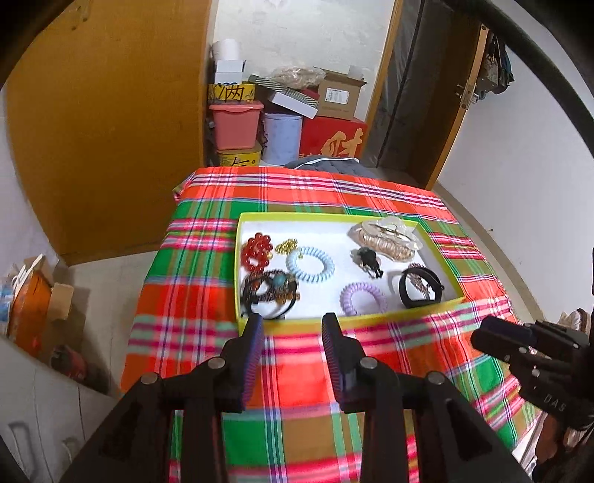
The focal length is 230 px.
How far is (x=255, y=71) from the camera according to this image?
0.751 metres

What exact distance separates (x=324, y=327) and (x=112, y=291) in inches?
37.16

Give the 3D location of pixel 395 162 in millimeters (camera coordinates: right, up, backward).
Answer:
(933, 899, -1830)

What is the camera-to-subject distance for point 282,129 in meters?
0.902

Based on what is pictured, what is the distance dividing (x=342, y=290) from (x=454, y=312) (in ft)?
0.561

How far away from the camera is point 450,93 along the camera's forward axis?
1176 mm

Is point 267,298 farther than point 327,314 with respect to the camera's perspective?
Yes

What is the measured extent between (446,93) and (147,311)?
227.8 centimetres

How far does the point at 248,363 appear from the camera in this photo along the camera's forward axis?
81 mm

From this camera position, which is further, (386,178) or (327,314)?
(386,178)

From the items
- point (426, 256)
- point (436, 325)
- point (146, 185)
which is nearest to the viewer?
point (436, 325)

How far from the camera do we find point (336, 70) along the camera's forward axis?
82.4 centimetres

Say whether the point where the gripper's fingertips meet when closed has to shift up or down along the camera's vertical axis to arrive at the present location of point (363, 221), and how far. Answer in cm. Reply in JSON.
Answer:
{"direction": "up", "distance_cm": 8.7}

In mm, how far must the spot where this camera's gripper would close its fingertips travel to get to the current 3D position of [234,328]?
101

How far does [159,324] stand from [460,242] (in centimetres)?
51.8

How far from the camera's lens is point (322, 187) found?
16.07 inches

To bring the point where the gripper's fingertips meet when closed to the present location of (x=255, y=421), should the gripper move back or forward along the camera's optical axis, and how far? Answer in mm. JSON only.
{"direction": "forward", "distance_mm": 21}

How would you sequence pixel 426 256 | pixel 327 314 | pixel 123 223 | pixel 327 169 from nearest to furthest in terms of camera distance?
pixel 327 314
pixel 426 256
pixel 123 223
pixel 327 169

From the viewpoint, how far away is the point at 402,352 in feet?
0.693

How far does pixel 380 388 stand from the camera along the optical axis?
62 mm

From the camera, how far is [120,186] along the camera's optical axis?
57.8cm

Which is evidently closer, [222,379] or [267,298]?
[222,379]

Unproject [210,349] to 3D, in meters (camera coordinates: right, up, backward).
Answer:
(-0.078, -0.082, -0.189)

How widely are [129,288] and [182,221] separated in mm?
666

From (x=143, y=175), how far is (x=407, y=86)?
1879 millimetres

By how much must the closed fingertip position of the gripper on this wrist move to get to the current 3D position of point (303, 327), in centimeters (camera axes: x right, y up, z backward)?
(0.8, -2.4, -6.3)

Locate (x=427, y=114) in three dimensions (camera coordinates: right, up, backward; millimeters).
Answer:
(1184, 1294, -1472)
